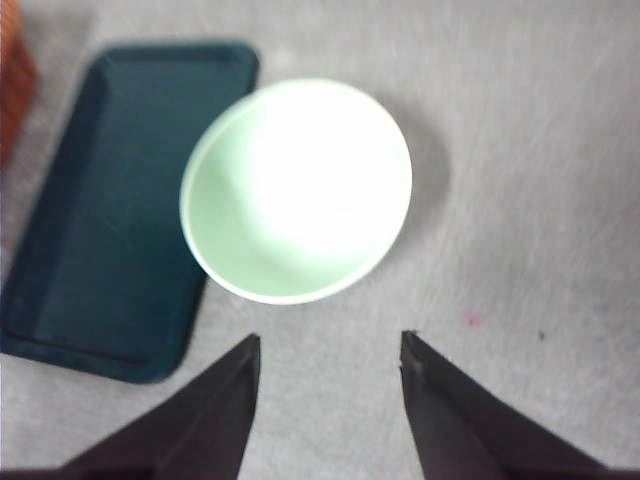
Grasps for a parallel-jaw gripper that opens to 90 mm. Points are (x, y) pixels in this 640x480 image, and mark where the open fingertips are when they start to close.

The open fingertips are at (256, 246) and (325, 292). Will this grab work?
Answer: No

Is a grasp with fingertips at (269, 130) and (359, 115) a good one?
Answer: No

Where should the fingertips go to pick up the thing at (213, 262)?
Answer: [[358, 164], [406, 128]]

